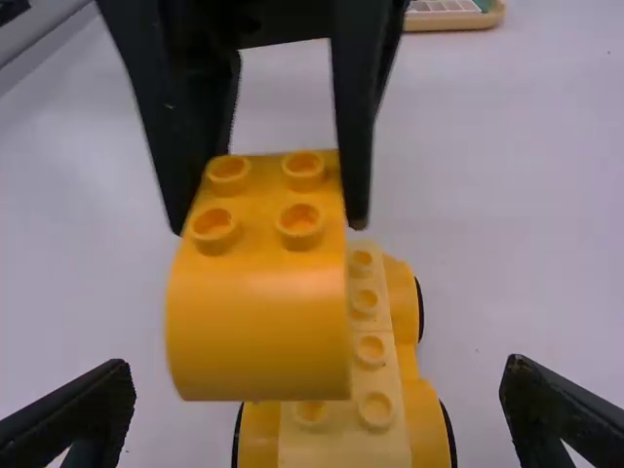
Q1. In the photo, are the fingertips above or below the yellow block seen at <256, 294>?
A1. Below.

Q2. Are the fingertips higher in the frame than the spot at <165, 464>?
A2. Yes.

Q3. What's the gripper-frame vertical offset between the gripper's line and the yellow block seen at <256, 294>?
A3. 0.035 metres up.

